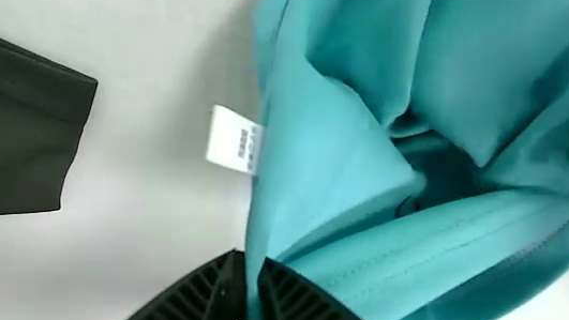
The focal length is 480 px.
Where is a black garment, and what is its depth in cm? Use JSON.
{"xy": [11, 109], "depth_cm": 18.2}
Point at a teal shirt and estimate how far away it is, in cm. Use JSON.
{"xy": [437, 75], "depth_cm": 16.1}
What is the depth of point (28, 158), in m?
0.19
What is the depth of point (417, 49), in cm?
15.5
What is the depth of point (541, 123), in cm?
15.6
